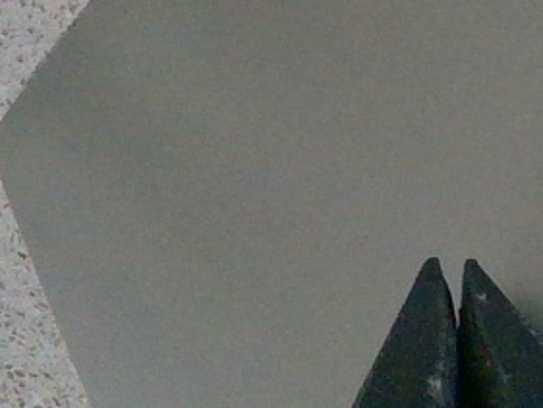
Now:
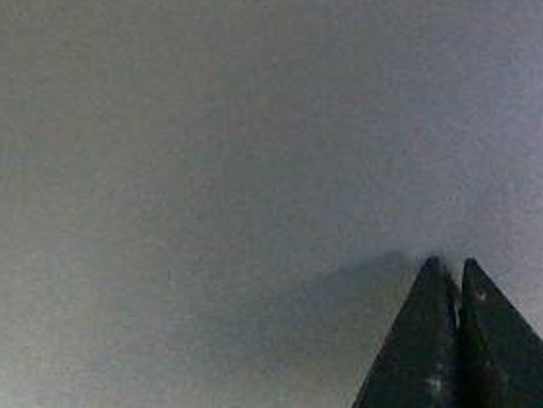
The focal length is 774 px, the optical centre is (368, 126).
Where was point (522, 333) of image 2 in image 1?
on the gripper
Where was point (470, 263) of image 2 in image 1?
on the gripper
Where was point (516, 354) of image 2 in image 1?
on the gripper
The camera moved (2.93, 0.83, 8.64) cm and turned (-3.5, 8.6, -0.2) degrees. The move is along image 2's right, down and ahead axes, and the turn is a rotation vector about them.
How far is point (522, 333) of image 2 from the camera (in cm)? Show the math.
Same point in image 1: it moves with the camera, so can't triangulate
Depth ≈ 8.1 cm
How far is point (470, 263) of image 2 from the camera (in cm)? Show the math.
Same point in image 1: it moves with the camera, so can't triangulate
Depth ≈ 9.3 cm
